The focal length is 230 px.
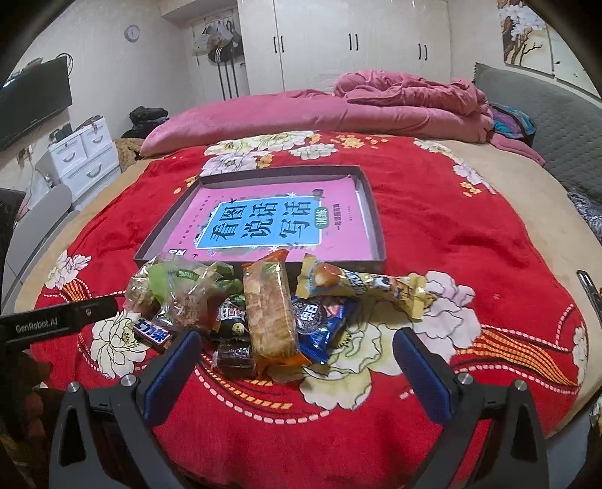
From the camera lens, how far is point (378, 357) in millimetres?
167

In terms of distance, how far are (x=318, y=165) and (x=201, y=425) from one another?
39.4cm

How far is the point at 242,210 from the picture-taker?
347mm

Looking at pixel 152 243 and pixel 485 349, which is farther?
pixel 152 243

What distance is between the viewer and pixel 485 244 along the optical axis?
245 mm

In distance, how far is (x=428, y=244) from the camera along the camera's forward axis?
25.8 cm

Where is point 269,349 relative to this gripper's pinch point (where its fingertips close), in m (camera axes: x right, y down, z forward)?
(-0.021, 0.025, 0.027)

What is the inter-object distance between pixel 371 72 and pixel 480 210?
893 millimetres

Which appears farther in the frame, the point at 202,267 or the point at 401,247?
the point at 401,247

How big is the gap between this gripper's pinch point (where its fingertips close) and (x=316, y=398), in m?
0.069

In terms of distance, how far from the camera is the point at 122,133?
4.780ft

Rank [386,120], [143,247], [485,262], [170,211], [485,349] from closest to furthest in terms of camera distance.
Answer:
[485,349] → [485,262] → [143,247] → [170,211] → [386,120]

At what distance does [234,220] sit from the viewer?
32.9cm

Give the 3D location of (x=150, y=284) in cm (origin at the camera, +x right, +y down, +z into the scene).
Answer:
(-14.8, 2.1, 19.7)

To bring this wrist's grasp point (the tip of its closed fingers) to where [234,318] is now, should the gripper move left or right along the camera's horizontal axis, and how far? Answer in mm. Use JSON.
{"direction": "left", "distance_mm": 56}

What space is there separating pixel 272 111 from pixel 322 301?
0.681 meters

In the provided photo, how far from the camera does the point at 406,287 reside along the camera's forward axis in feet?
0.597

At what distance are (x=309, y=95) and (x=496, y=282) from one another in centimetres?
99.8

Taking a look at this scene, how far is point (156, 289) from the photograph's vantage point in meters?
0.197

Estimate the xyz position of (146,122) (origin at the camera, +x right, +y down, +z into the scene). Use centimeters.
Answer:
(-145.0, -135.3, 154.3)

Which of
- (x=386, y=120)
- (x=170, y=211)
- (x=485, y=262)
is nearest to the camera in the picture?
(x=485, y=262)

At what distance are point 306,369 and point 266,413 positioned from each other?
0.047m

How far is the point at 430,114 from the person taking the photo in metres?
0.597

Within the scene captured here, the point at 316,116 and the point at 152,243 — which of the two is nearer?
the point at 152,243

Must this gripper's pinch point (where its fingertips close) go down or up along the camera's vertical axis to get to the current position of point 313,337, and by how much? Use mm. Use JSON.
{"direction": "down", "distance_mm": 21}

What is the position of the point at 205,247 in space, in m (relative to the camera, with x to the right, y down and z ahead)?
(-0.124, -0.021, 0.291)

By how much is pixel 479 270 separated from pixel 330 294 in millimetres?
194
